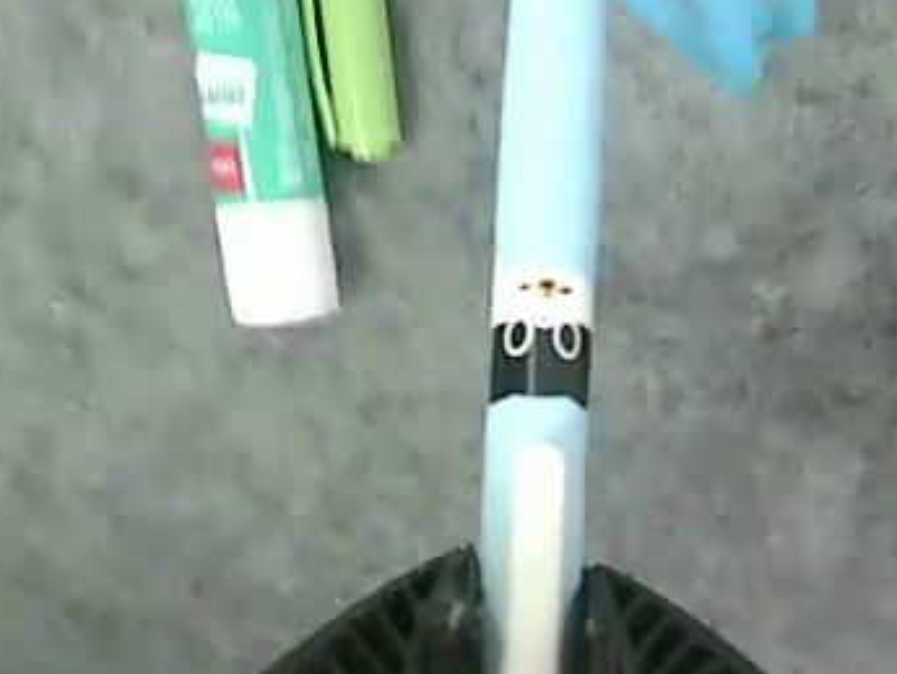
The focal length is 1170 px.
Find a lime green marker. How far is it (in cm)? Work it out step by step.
Pixel: (354, 35)
Opposite edges: (306, 40), (391, 29)
Size in the image = sqrt((391 - 306)^2 + (40 - 29)^2) = 86 px
Real size: about 1.6 cm
Distance = focal length * real size / size in the image = 1170 * 1.6 / 86 = 21.8 cm
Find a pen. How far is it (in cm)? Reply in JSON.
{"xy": [547, 178], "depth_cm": 13.7}
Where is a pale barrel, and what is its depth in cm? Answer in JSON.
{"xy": [526, 659], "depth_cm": 13.3}
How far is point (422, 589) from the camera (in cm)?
12.8
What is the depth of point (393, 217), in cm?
23.7
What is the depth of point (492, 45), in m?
0.233
